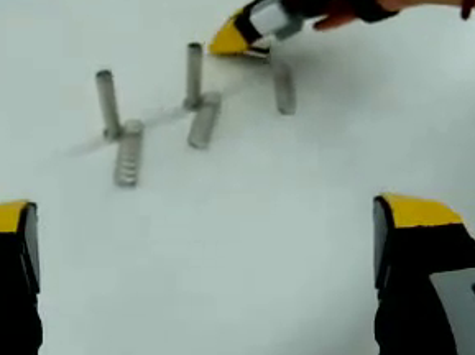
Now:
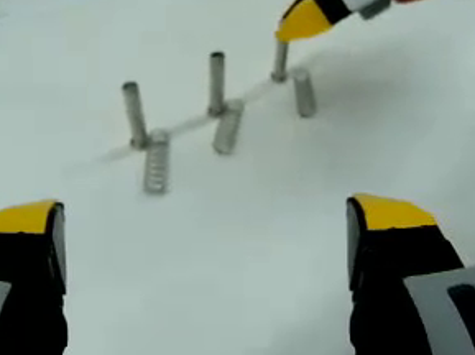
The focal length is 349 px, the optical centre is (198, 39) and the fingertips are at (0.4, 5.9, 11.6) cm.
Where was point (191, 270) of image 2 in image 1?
[163, 268]
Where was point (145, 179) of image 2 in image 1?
[117, 172]
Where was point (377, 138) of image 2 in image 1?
[357, 139]
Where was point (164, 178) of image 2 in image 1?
[137, 171]
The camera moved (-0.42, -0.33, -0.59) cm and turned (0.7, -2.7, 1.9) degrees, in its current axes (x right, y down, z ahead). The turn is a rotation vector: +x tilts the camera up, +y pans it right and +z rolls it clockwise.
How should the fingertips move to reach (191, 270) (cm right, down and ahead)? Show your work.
Same point in image 1: (163, 268)
Lens distortion: too large to triangulate
Estimated depth ≈ 17.3 cm
Right of the camera ≈ -0.4 cm
Down from the camera ≈ 13.6 cm
Offset = (right, down, depth) − fingertips = (-0.4, 13.6, 17.3) − (0.4, 5.9, 11.6) = (-0.8, 7.7, 5.7) cm
Between the fingers? no
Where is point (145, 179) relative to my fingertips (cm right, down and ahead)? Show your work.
Same point in image 1: (117, 172)
Lens distortion: too large to triangulate
Estimated depth ≈ 23.2 cm
Right of the camera ≈ -3.8 cm
Down from the camera ≈ 10.0 cm
Offset = (right, down, depth) − fingertips = (-3.8, 10.0, 23.2) − (0.4, 5.9, 11.6) = (-4.2, 4.1, 11.6) cm
Between the fingers? no
